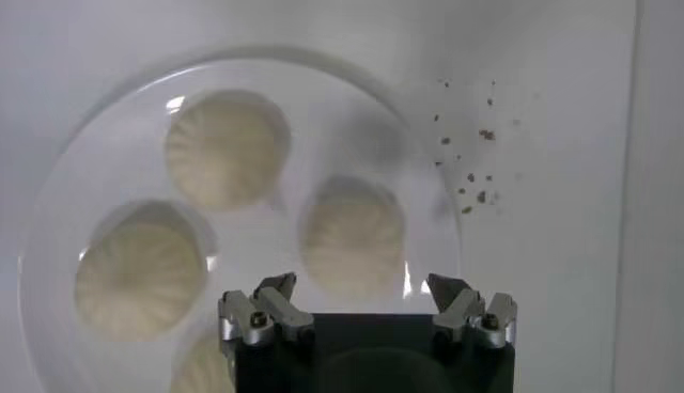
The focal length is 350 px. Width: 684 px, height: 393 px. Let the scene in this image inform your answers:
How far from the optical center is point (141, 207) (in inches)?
10.47

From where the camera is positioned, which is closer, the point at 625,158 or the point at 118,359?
the point at 118,359

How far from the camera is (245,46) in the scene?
0.921ft

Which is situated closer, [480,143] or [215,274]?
[215,274]

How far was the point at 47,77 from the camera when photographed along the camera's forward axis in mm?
257

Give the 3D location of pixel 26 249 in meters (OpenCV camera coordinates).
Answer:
(-0.221, 0.035, 0.239)

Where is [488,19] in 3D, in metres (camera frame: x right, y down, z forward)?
(0.130, -0.162, 0.315)

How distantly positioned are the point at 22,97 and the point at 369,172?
26.4cm

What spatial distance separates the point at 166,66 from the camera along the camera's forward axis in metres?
0.271

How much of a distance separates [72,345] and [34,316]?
33mm

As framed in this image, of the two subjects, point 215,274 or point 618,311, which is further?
point 618,311

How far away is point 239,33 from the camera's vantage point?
280 mm

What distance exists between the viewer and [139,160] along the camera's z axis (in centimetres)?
26.0

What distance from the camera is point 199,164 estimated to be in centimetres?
22.9

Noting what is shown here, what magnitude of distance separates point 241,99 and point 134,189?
10.5 centimetres

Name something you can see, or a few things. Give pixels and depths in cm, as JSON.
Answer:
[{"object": "plate", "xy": [96, 171], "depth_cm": 25.0}, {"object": "baozi", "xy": [353, 240], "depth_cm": 29.5}]

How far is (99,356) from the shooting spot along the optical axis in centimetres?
26.4

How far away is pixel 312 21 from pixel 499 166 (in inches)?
8.21
